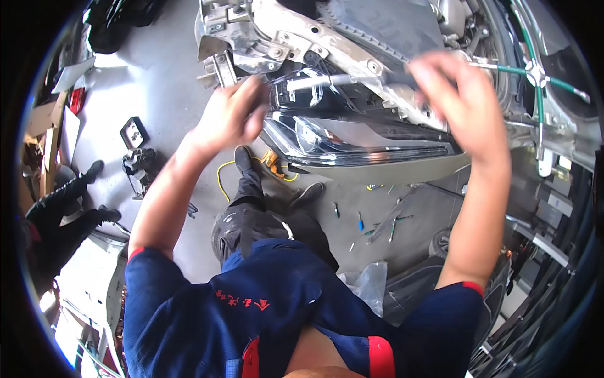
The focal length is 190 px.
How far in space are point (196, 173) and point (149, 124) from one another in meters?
1.253

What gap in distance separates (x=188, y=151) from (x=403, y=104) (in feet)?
1.455

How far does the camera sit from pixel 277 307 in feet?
0.695

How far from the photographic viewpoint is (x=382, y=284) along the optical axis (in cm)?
163.4

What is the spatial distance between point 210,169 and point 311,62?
106.4 centimetres

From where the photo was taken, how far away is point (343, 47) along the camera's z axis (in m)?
0.298

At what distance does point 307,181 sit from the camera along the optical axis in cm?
140.4

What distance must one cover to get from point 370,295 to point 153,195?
1719 mm

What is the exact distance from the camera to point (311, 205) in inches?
54.63

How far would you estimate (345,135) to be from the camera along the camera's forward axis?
1.668 feet

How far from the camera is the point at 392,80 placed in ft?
0.503

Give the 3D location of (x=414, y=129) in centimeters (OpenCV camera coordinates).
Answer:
(22.5, -14.7, 37.3)

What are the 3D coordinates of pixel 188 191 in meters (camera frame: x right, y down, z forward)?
(-0.202, -0.004, 0.262)

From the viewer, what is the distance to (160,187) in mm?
223

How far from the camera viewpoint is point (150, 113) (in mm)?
888

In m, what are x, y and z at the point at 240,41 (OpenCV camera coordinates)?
(-0.150, -0.313, 0.280)

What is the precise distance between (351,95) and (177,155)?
1.128ft

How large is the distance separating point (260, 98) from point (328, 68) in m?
0.198
